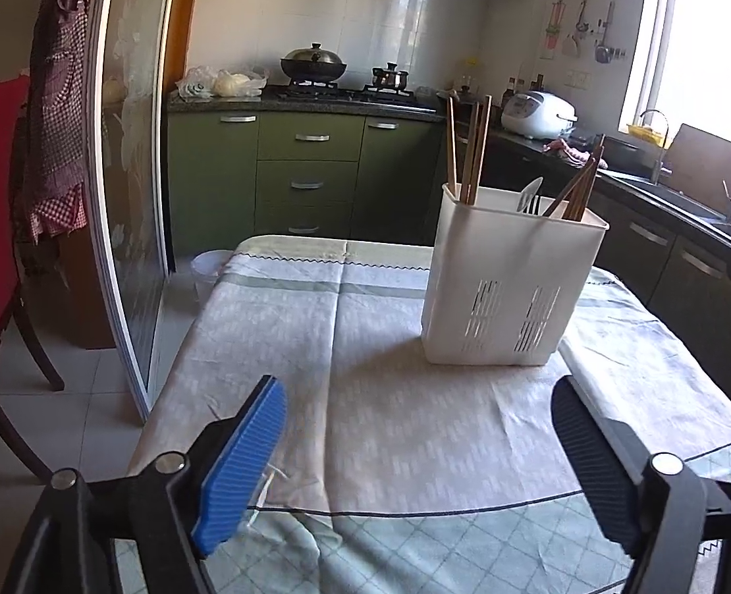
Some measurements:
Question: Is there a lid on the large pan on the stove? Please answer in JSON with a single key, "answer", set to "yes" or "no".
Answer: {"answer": "yes"}

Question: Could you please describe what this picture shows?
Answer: The picture shows a kitchen seen from a robotic gripper's viewpoint, with a white holder of chopsticks and other utensils on a cloth-covered table, and cabinets, a stove and a sink in the background.

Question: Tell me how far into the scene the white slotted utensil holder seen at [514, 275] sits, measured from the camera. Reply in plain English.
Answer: Approximately 0.322 meters.

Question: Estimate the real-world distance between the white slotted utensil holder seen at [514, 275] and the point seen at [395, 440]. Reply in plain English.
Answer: Best guess: 0.165 meters.

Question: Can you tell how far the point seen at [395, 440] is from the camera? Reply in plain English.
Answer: About 0.296 meters.

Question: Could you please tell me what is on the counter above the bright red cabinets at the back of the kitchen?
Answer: The cabinets at the back are actually green, and the counter above them holds plastic bags and a stove with pots on it.

